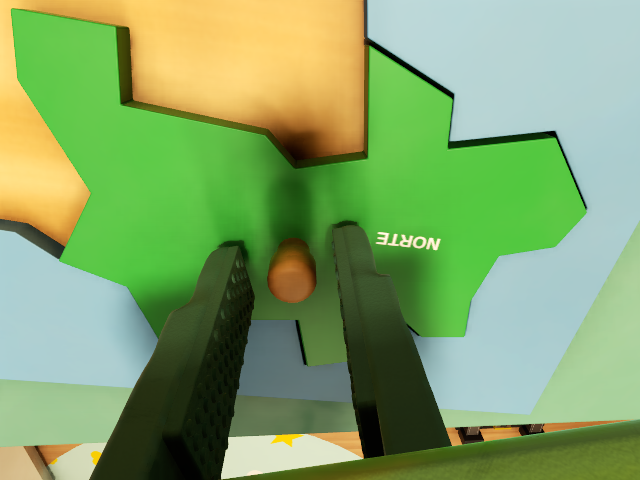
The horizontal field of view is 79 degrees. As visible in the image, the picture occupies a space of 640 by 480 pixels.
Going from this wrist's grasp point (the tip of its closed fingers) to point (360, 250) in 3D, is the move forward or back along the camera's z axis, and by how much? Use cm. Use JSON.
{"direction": "back", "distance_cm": 3.4}

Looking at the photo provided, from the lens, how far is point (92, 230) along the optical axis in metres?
0.136

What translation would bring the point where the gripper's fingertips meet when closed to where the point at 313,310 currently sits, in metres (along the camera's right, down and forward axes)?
(0.008, 0.026, 0.010)

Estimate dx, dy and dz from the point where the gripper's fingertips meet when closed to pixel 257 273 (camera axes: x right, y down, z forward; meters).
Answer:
(-0.013, 0.010, 0.001)

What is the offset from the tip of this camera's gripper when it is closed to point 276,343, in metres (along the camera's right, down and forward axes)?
(-0.008, 0.042, 0.020)

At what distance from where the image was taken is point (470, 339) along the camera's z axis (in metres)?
0.169

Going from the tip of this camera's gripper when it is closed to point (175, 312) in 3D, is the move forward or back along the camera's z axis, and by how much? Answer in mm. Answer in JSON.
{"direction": "back", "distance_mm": 46}

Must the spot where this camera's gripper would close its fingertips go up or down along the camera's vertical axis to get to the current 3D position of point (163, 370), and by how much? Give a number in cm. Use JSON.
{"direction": "down", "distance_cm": 2.5}

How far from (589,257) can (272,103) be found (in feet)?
0.435

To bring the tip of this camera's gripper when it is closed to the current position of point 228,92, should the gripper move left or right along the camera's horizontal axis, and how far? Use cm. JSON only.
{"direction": "left", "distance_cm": 1.9}

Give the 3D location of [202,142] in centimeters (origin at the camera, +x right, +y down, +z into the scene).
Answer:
(-3.7, -3.1, 12.4)

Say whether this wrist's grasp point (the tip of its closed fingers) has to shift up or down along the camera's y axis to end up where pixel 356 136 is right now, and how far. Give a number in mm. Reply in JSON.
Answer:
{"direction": "up", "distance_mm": 38}

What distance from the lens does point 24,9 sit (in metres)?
0.108

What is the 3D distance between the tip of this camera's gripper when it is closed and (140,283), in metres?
0.059

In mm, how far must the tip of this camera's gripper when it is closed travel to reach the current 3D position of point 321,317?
33

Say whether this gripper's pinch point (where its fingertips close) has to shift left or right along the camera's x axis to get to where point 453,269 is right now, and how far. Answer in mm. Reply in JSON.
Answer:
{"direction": "right", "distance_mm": 61}

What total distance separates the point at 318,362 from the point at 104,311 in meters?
0.089

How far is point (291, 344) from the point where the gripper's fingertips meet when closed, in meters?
0.047

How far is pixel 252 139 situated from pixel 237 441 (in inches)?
60.12

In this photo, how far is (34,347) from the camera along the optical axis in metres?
0.162
